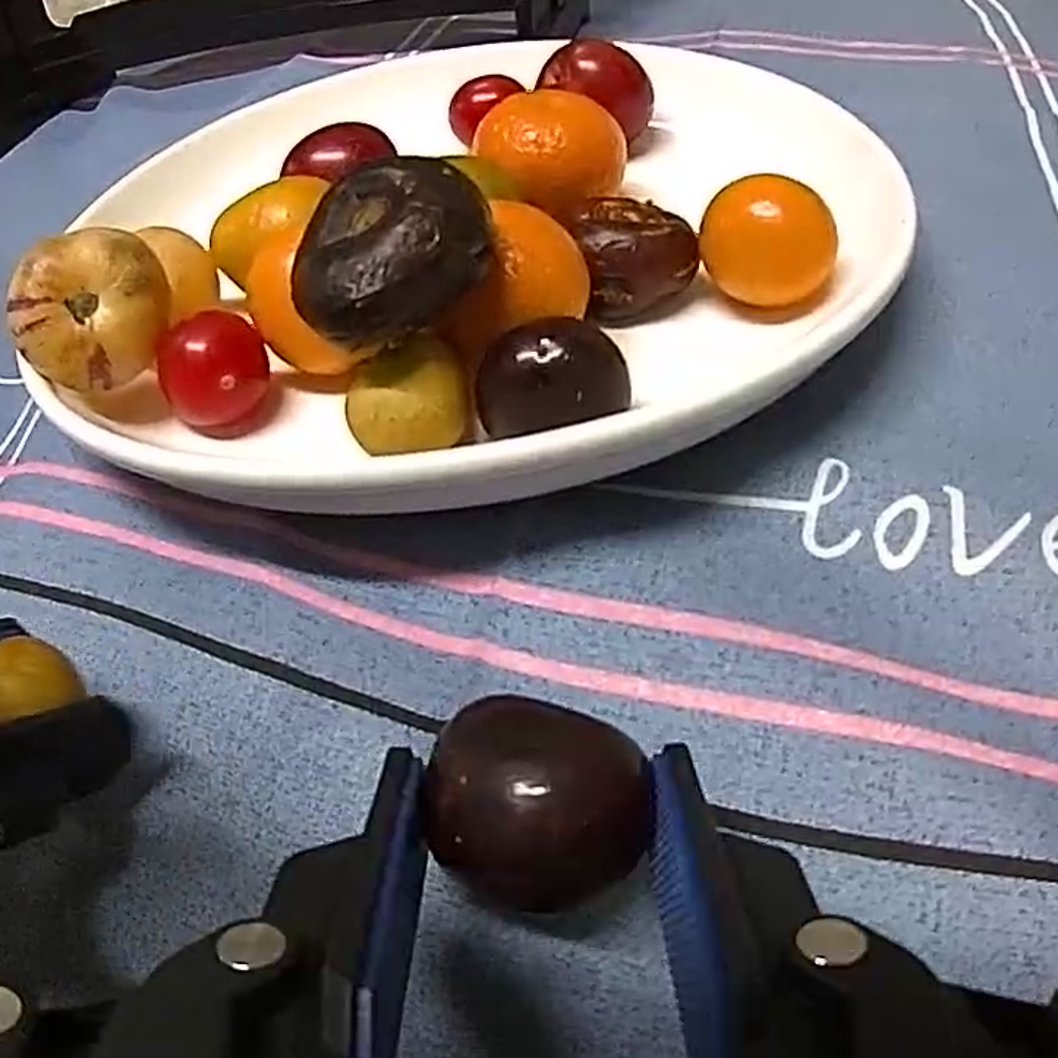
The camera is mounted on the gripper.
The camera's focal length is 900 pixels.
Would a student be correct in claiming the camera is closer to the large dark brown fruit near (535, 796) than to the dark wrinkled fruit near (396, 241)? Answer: yes
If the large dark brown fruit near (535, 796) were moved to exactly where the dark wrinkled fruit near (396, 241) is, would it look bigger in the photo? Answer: no
